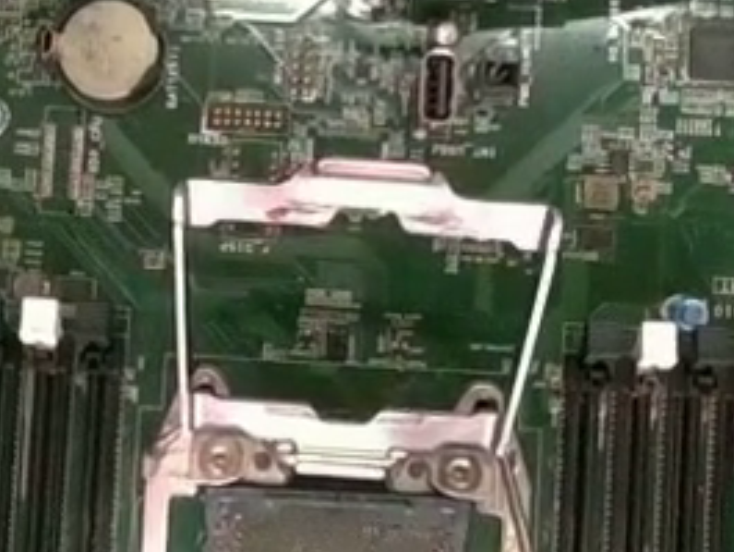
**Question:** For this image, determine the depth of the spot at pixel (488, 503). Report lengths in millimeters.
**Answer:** 216

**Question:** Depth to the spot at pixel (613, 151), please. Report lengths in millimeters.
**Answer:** 224

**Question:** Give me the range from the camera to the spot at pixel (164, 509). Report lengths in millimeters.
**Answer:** 214

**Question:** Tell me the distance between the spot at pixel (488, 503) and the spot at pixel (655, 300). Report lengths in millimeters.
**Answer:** 52

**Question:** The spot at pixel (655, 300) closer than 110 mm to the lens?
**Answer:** Nope.

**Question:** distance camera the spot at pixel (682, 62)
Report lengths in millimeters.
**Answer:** 226

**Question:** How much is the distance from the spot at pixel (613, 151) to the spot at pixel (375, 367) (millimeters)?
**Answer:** 65

